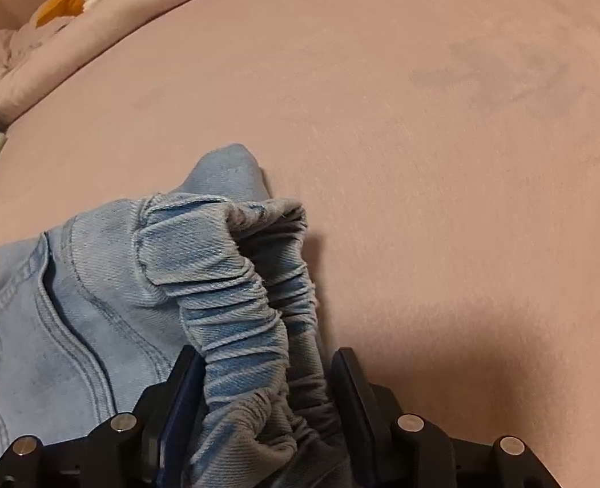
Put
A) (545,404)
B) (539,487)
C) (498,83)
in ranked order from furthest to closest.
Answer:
(498,83) > (545,404) > (539,487)

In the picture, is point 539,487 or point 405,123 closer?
point 539,487

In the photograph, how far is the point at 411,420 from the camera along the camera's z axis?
74 millimetres

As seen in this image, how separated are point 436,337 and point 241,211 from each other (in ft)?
0.260

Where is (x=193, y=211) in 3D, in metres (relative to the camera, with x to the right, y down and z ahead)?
(-0.031, -0.010, 0.099)

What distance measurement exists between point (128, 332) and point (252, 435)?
0.247ft

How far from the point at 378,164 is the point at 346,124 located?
0.118ft

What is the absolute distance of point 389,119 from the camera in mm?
178

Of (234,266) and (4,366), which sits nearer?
(234,266)

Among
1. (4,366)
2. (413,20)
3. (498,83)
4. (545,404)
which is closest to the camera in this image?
(545,404)

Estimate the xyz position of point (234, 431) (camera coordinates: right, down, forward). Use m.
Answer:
(-0.016, 0.046, 0.077)

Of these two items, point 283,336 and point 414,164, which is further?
point 414,164

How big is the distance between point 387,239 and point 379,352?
4.7 centimetres

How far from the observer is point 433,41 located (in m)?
0.207

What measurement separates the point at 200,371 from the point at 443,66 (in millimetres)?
213

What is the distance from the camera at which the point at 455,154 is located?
15.3 cm

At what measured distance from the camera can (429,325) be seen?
118 mm

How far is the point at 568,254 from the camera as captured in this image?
11.3 cm

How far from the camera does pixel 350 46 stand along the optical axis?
0.228 m

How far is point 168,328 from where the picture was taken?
0.384 feet

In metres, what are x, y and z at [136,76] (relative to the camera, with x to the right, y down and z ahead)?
(-0.177, -0.190, 0.332)

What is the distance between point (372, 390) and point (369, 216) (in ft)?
0.263

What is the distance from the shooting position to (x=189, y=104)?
251 mm
